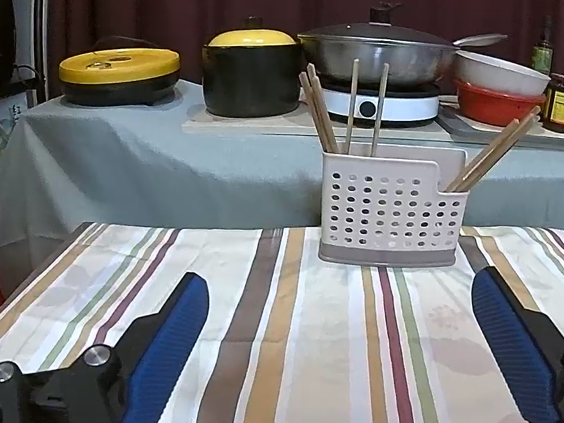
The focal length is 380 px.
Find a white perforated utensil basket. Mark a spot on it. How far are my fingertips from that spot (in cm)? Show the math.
Where the fingertips would meet: at (338, 273), depth ≈ 13.1 cm
White perforated utensil basket: at (387, 213), depth ≈ 46.2 cm
Ahead = object depth - fingertip depth = 46.2 - 13.1 = 33.1 cm
Right of the fingertips ≈ 6.0 cm
Down from the fingertips ≈ 1.1 cm
Straight-line distance = √(ahead² + right² + down²) = √(33.1² + 6.0² + 1.1²) = 33.7 cm
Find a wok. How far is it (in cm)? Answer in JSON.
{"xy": [418, 58], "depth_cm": 62.7}
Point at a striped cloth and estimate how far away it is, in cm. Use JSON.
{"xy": [342, 415], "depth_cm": 26.4}
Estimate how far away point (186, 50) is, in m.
1.043
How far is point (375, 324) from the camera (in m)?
0.377
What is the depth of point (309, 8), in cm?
105.7
